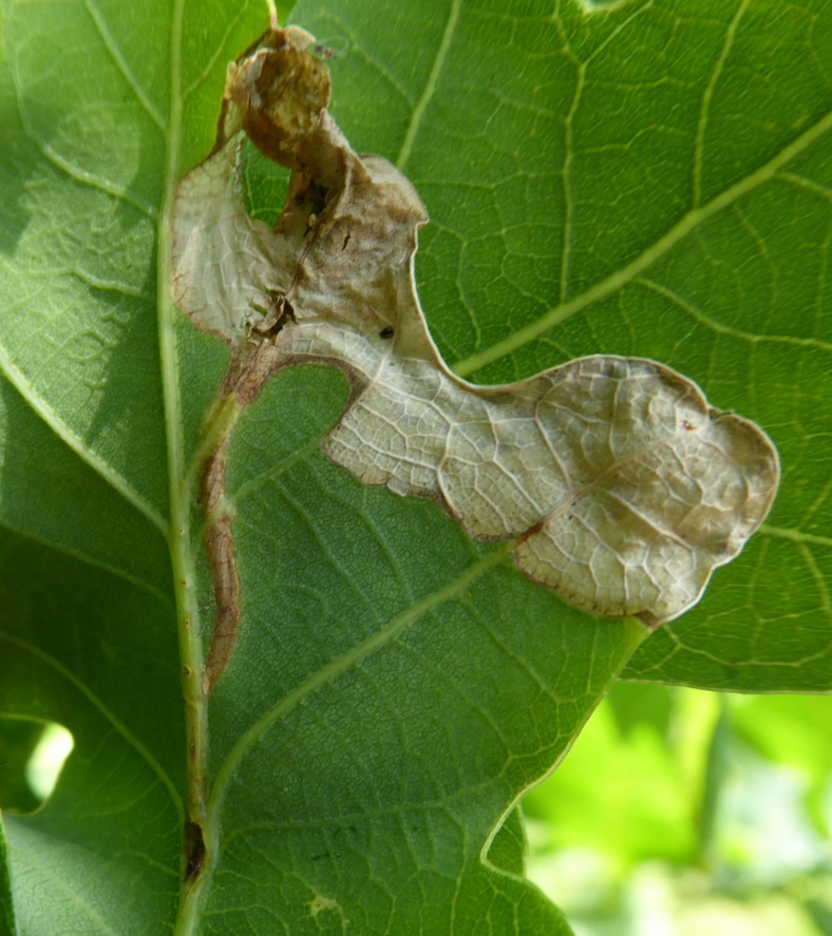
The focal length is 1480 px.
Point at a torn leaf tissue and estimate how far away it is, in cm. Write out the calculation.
Location: (421, 425)
Opposite edges: (197, 167), (707, 574)
Span in the image = sqrt((707 - 197)^2 + (574 - 167)^2) = 652 px
Real span ≈ 3.5 cm
Depth = focal length * real span / span in the image = 1480 * 3.5 / 652 = 7.9 cm
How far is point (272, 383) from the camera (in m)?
0.081
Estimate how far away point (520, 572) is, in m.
0.079
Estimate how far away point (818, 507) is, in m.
0.085
